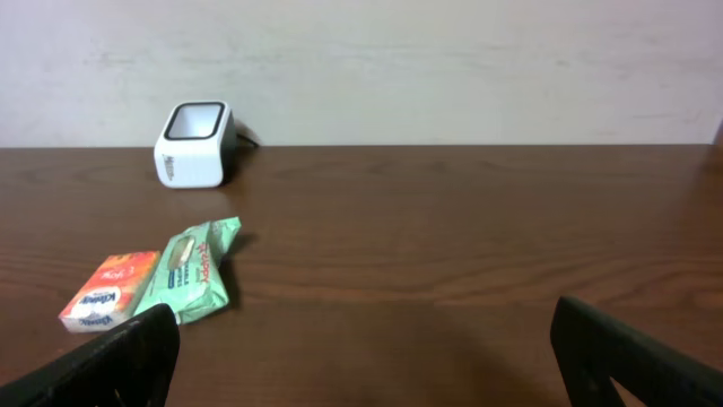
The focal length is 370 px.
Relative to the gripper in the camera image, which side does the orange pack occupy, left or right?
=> left
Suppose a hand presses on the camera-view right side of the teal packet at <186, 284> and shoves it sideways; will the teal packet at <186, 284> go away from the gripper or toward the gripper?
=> away from the gripper
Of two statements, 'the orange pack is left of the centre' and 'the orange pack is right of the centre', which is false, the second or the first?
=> the second
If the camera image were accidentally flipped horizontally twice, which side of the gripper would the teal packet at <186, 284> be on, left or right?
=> left
